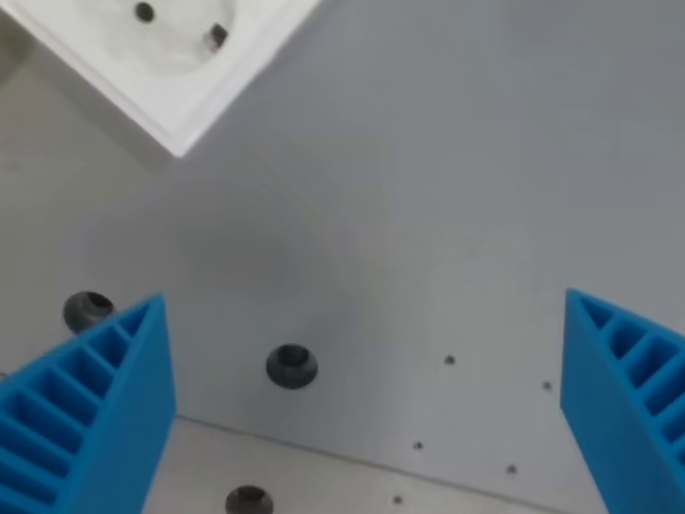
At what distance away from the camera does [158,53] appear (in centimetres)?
26.6

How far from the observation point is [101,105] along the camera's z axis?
12.27 inches

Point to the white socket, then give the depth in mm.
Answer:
(165, 9), 268 mm

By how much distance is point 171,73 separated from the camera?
261 mm

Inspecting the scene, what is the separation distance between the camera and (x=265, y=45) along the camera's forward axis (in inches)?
10.13

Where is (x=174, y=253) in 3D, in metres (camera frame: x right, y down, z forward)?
(-0.055, -0.001, 0.329)

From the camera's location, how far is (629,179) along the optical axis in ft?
1.04

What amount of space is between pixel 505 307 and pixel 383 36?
0.325 ft

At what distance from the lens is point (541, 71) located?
0.31m

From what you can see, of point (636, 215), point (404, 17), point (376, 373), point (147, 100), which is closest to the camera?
point (147, 100)

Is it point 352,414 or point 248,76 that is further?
point 352,414

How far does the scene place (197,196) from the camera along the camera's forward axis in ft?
1.06

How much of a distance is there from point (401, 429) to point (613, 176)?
11.5 centimetres

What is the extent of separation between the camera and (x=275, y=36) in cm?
25.7

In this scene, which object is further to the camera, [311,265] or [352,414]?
[352,414]

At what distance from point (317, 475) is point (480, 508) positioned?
0.06 metres

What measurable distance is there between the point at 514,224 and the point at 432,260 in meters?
0.03

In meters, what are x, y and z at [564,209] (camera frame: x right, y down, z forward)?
(0.072, -0.015, 0.322)
